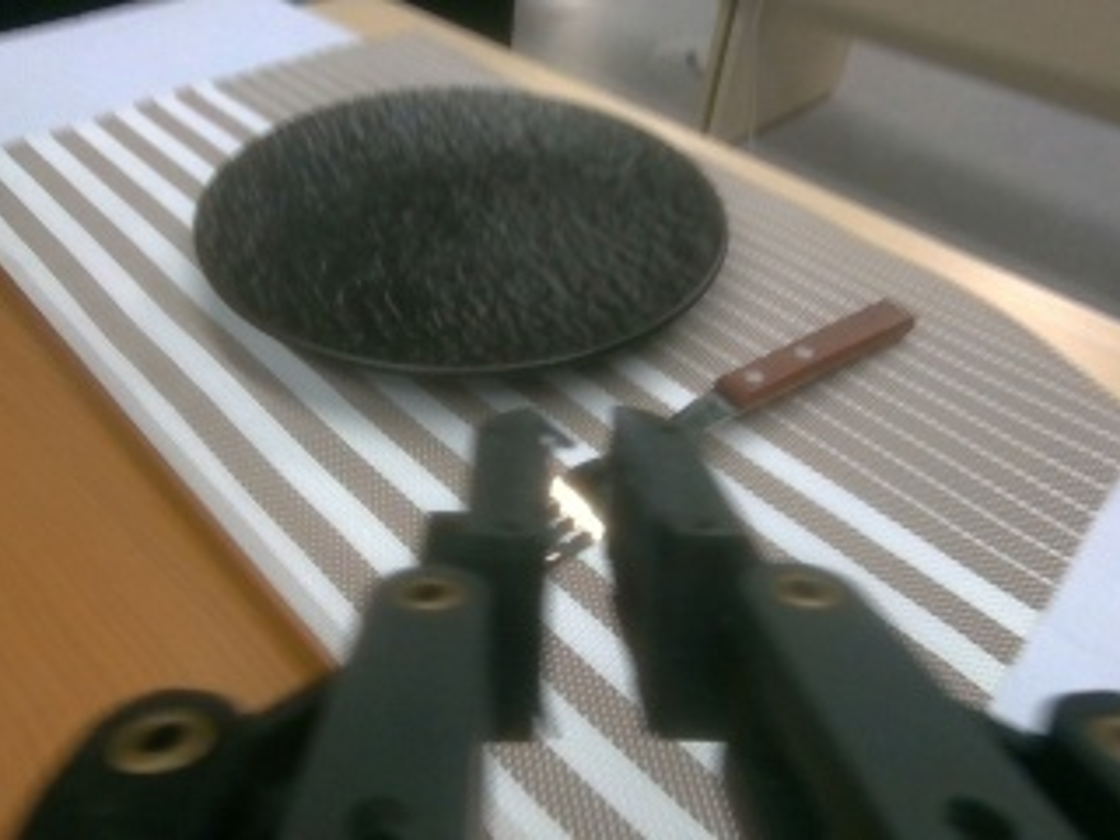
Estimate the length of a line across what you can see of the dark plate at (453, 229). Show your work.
Real span: about 20.1 cm
Opposite edges: (197, 231), (726, 231)
Span in pixels = 726 - 197 = 529 px
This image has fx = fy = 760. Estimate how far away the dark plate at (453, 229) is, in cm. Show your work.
Depth = focal length * real span / span in pixels = 760 * 20.1 / 529 = 28.9 cm
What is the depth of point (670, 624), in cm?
7.8
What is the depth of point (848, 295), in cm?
31.0
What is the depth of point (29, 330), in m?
0.268
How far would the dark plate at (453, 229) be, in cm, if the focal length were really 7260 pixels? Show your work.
Depth = focal length * real span / span in pixels = 7260 * 20.1 / 529 = 275.9 cm
